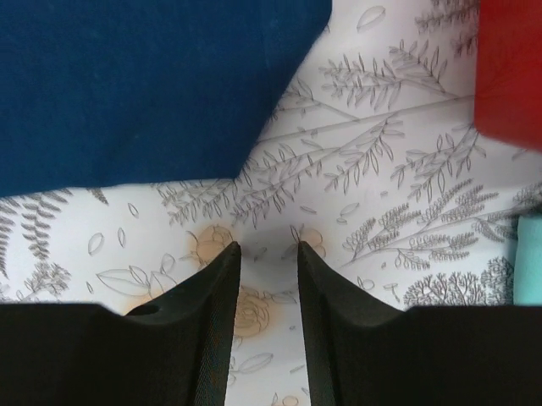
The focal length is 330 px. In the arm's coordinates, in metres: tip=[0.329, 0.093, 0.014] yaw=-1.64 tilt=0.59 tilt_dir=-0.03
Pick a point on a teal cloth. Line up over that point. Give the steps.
Teal cloth: pixel (528, 270)
Going straight down, the gripper lands at: (268, 245)
Gap right in the picture: about 0.113 m
Gap up in the picture: about -0.006 m
Picture right, in the arm's axes = (cos(yaw), sin(yaw)) = (cos(-1.64), sin(-1.64)) = (-0.069, -0.998)
Picture up, in the arm's axes = (-sin(yaw), cos(yaw)) = (0.998, -0.069)
Move = gap right * picture right + gap up * picture up = 0.113 * (-0.069, -0.998) + (-0.006) * (0.998, -0.069) = (-0.014, -0.112) m
Goal = tip + move = (0.329, 0.093) + (-0.014, -0.112) = (0.315, -0.019) m
Distance to move = sqrt((-0.014)^2 + (-0.112)^2) = 0.113 m
Already lined up (within 0.02 m)? 0.113 >= 0.02, so no
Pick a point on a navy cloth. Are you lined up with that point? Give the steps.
Navy cloth: pixel (123, 90)
Going straight down, the gripper lands at: (268, 245)
Gap right in the picture: about -0.057 m
Gap up in the picture: about 0.068 m
Picture right, in the arm's axes = (cos(yaw), sin(yaw)) = (cos(-1.64), sin(-1.64)) = (-0.069, -0.998)
Picture up, in the arm's axes = (-sin(yaw), cos(yaw)) = (0.998, -0.069)
Move = gap right * picture right + gap up * picture up = -0.057 * (-0.069, -0.998) + 0.068 * (0.998, -0.069) = (0.072, 0.052) m
Goal = tip + move = (0.329, 0.093) + (0.072, 0.052) = (0.401, 0.145) m
Distance to move = sqrt(0.072^2 + 0.052^2) = 0.089 m
Lined up (within 0.02 m)? 0.089 >= 0.02, so no
